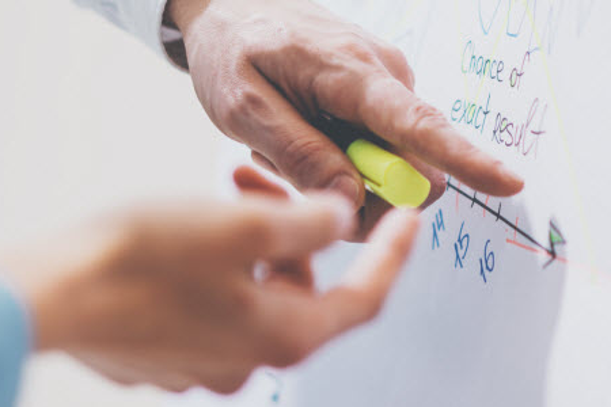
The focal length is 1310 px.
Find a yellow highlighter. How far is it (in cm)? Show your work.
Location: (379, 166)
Endpoints: (323, 121), (424, 202)
Size in pixels = sqrt((424 - 323)**2 + (202 - 121)**2) = 129 px
True size ~ 6.5 cm
Distance from the camera = focal length * true size / size in pixels = 1310 * 6.5 / 129 = 66.0 cm
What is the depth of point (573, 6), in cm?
66.8
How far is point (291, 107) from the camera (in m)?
0.719
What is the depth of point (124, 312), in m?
0.464
